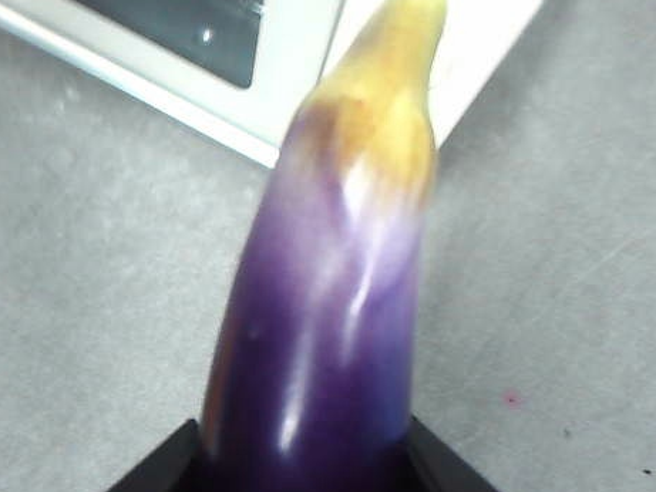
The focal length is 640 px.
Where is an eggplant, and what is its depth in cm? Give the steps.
Pixel: (305, 405)
Opposite edges: (229, 301), (415, 313)
Size in pixels = sqrt((415 - 229)^2 + (313 - 301)^2) = 186 px
Actual size ≈ 2.7 cm
Depth = focal length * actual size / size in pixels = 640 * 2.7 / 186 = 9.3 cm
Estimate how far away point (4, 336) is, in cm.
34.9
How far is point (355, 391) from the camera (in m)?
0.088
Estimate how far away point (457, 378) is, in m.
0.382
